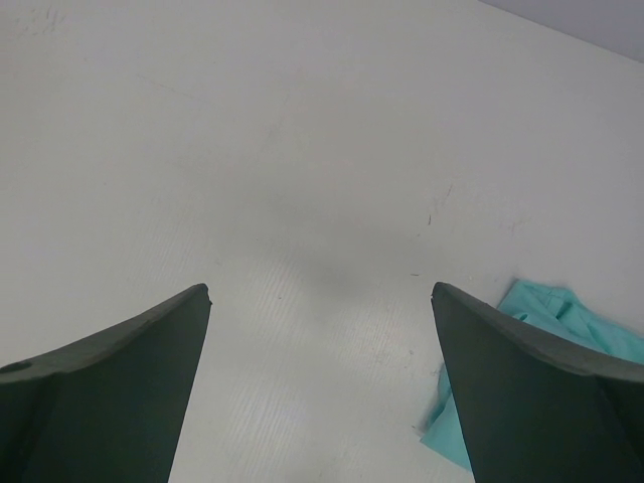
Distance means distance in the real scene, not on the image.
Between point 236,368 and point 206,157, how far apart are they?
255 mm

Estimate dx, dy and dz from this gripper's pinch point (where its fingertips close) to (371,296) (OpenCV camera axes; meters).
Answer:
(0.058, 0.041, 0.313)

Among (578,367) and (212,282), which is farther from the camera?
(212,282)

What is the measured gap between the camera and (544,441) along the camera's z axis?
75 millimetres

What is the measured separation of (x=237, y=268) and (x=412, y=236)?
0.690ft

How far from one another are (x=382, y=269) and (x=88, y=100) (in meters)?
0.420

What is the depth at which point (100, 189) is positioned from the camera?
47.5cm

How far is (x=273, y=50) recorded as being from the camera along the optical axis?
490 mm

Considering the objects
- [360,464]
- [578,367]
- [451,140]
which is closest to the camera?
[578,367]

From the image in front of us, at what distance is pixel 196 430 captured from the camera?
17.72 inches

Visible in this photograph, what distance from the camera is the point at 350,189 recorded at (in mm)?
473

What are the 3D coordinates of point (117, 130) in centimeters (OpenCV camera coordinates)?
(-25.5, -14.4, 48.1)

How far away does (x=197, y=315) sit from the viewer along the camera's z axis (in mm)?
135

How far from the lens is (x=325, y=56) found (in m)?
0.489

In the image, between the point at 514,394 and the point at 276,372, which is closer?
the point at 514,394

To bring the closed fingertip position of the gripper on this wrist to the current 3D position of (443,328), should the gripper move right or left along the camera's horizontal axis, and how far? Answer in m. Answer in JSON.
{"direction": "right", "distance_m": 0.044}

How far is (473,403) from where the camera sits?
112 millimetres

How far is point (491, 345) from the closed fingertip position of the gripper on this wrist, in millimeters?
67

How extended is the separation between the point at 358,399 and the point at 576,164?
387 millimetres

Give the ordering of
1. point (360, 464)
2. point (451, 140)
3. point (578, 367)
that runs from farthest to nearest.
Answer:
point (451, 140) > point (360, 464) > point (578, 367)

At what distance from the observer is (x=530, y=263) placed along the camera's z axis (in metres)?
0.466

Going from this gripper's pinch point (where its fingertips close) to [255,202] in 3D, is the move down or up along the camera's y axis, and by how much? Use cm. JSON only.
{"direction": "up", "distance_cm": 7.0}

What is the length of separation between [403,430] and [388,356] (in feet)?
0.279

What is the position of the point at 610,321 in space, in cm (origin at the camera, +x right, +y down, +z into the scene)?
(33.9, 8.8, 45.9)

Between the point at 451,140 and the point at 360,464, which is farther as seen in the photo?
the point at 451,140

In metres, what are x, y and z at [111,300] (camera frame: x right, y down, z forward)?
(-0.252, 0.064, 0.463)

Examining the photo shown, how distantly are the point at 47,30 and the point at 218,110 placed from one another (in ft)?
0.802
